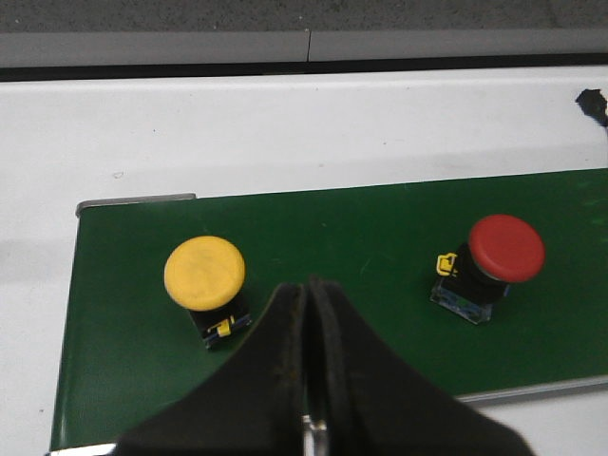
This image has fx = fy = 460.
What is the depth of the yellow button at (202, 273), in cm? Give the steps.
True size ≈ 4.0 cm
Endpoints: (164, 273), (244, 273)
Size in the image = 244 - 164 = 80 px
Distance from the camera = focal length * true size / size in the image = 460 * 4.0 / 80 = 23.0 cm
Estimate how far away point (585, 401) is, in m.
0.338
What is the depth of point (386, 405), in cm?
6.6
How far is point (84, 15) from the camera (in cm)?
40.4
